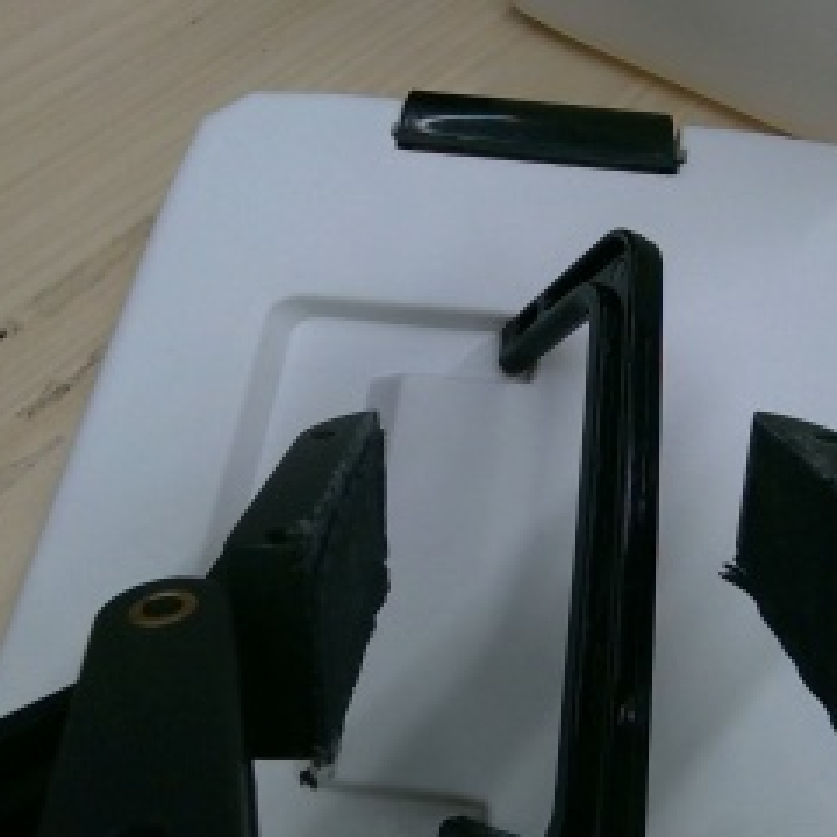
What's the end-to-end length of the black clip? 68 mm
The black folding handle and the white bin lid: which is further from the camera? the white bin lid
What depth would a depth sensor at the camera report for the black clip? 184 mm
